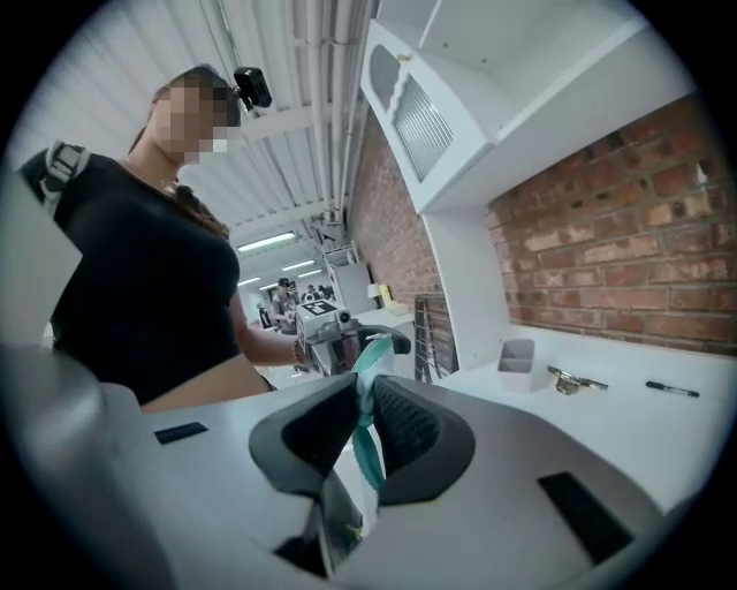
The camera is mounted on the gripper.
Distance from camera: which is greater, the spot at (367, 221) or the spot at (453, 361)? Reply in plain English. Between the spot at (453, 361) and the spot at (367, 221), the one that lies farther from the camera is the spot at (367, 221).
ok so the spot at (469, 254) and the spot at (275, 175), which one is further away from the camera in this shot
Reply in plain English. Checking the spot at (469, 254) against the spot at (275, 175), the farther from the camera turns out to be the spot at (275, 175).
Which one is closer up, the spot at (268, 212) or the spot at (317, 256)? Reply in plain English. Out of the spot at (268, 212) and the spot at (317, 256), closest to the camera is the spot at (268, 212).
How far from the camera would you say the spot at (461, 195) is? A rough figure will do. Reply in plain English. The estimated depth of the spot at (461, 195) from the camera is 0.4 metres.
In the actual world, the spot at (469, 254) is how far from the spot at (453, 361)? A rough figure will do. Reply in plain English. The distance from the spot at (469, 254) to the spot at (453, 361) is 0.6 metres.
